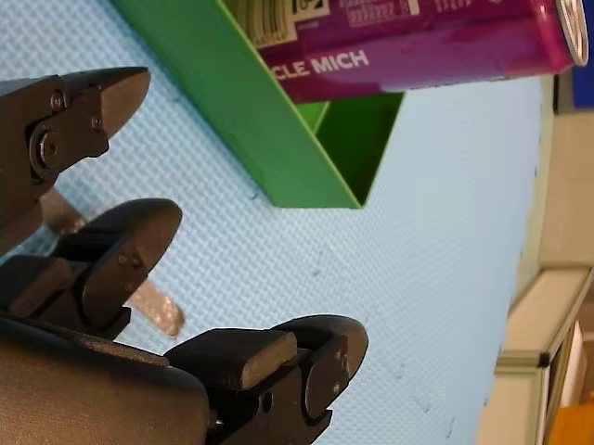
sensor-to-pixel column 365, row 201 distance: 25.0 cm
pixel column 415, row 369 camera depth: 35.9 cm
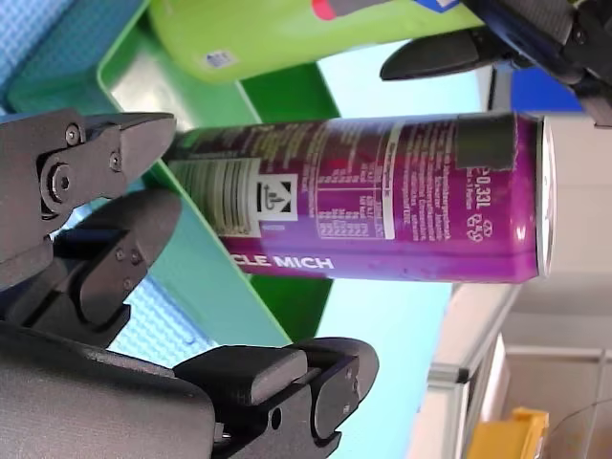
sensor-to-pixel column 321, row 237 distance: 20.0 cm
pixel column 434, row 406 camera depth: 111.9 cm
